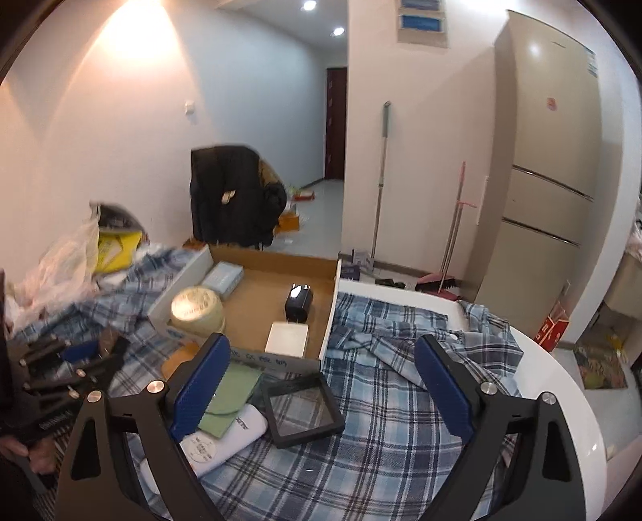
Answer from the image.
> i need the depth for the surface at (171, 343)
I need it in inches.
11.1 inches
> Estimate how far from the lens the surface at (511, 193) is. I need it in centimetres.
80.3 centimetres
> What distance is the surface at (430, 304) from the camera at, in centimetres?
37.0 centimetres
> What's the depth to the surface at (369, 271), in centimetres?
173.4 centimetres
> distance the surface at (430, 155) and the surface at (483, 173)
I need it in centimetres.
35.6 centimetres
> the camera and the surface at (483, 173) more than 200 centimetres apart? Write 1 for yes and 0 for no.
0
